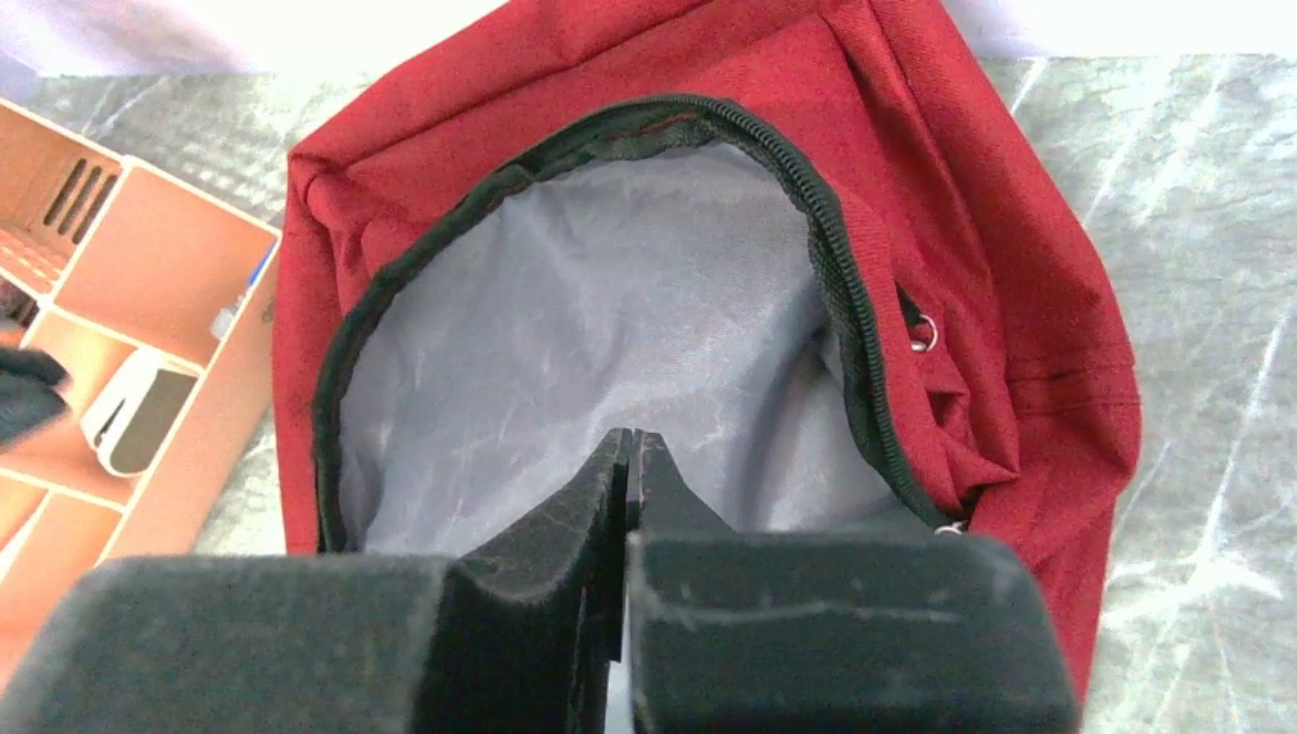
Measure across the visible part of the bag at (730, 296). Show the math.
Real size ~ 35.5 cm
Edges: (286, 217), (1132, 368)
Size in the image = sqrt((1132 - 286)**2 + (368 - 217)**2) = 859 px
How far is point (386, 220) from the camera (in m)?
0.296
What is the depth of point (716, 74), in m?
0.255
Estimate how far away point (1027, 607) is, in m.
0.032
